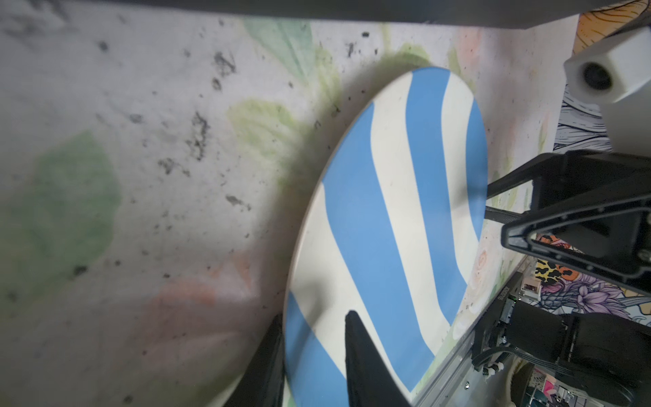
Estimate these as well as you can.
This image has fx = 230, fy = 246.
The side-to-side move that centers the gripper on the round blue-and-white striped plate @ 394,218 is 42 mm right.
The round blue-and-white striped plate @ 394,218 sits 122 mm from the camera.
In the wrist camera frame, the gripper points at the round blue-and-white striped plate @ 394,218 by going up.
